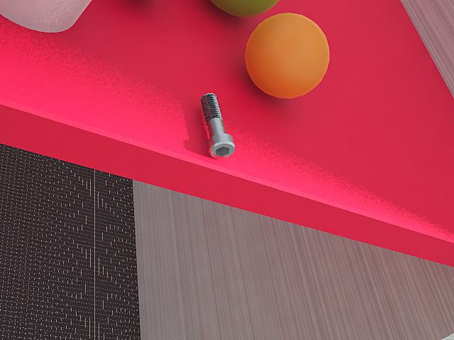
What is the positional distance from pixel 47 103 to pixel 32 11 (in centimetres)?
5.2

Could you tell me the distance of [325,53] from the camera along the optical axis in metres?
0.379

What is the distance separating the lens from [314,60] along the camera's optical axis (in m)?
0.372

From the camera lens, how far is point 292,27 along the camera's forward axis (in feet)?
1.213

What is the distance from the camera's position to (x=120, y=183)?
1299mm

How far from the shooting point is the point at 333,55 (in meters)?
0.514

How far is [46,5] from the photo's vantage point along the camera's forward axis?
295 mm

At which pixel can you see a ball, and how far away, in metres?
(286,55), 0.367 metres

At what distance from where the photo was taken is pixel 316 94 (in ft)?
1.477

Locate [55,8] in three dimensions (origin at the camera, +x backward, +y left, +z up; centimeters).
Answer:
(-29.9, 8.8, 8.3)

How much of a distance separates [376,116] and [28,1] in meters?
0.301

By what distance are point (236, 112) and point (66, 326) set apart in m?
0.776

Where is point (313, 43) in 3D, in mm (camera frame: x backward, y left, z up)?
(-370, -55, 80)

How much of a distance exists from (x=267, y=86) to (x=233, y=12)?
0.078 m

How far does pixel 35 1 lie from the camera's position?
0.292 metres

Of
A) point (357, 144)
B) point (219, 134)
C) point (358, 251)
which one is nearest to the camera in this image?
point (219, 134)

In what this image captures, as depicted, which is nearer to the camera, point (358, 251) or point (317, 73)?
point (317, 73)

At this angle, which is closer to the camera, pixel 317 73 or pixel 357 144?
pixel 317 73
